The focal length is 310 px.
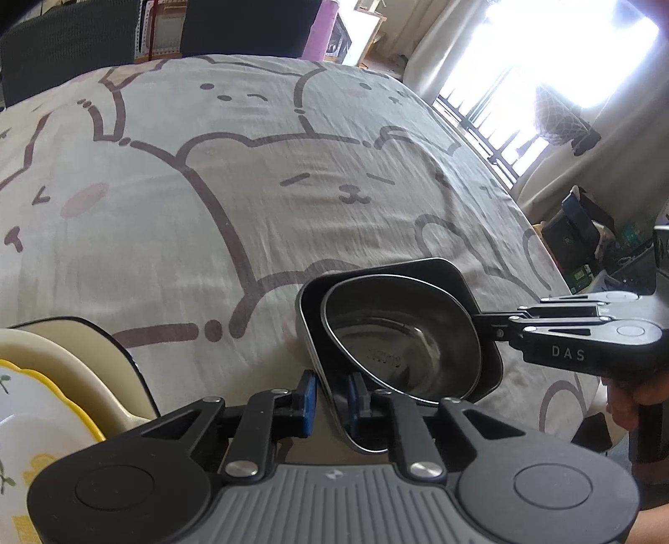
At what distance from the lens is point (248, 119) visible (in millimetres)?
306

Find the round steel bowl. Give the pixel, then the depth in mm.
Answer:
[402,335], 208 mm

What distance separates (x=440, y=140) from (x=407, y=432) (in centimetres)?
50.6

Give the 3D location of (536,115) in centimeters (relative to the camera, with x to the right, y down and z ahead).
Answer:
(109.3, -102.4, 118.0)

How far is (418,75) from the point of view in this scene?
6.765ft

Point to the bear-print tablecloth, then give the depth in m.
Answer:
(259, 201), 0.258 m

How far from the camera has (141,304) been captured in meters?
0.185

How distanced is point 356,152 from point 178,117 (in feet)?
0.703

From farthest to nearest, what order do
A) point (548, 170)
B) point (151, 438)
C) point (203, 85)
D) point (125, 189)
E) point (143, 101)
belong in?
point (548, 170) → point (203, 85) → point (143, 101) → point (125, 189) → point (151, 438)

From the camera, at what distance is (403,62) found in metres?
2.201

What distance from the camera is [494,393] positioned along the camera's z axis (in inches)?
10.05

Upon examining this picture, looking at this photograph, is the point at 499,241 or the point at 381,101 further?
the point at 381,101

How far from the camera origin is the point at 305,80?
1.291 feet

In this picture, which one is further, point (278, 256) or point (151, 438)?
point (278, 256)

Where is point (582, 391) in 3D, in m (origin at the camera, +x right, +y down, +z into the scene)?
(0.341, 0.117, 0.314)

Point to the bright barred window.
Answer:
[502, 126]

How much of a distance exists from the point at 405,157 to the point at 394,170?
0.147ft

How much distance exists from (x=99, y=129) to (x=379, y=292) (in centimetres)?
34.3

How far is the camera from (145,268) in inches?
7.71

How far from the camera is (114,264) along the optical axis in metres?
0.187
